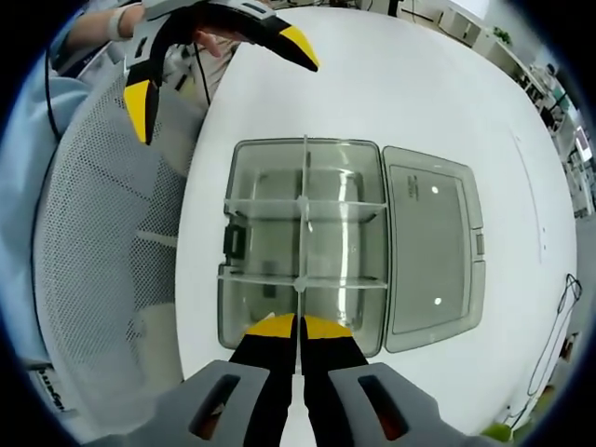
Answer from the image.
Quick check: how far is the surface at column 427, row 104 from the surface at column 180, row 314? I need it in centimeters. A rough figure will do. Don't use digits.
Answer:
forty-one centimetres
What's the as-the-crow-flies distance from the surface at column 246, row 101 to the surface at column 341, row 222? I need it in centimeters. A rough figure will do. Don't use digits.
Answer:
twenty centimetres
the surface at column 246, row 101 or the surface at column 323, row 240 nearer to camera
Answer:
the surface at column 323, row 240
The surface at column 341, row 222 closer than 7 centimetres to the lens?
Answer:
no
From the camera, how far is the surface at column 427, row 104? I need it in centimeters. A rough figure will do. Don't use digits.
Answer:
twenty centimetres
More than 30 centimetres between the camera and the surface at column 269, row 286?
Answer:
no
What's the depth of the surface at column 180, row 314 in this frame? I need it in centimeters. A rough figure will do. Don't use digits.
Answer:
seventeen centimetres
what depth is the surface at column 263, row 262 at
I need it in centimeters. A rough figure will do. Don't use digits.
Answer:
seventeen centimetres
